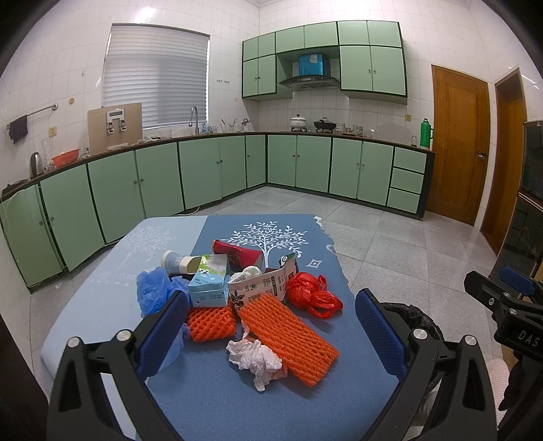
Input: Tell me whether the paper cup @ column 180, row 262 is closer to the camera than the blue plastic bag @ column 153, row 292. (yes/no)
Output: No
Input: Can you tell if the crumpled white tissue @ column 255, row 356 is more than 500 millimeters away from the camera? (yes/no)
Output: No
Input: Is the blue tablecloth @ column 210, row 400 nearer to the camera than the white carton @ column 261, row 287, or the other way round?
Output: The blue tablecloth is closer to the camera.
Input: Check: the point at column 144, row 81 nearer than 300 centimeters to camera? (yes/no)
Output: Yes
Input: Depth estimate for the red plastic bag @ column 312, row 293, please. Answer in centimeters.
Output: It's about 29.1 centimeters away.
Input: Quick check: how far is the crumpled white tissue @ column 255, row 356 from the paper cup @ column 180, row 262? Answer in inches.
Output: Around 8.4 inches.
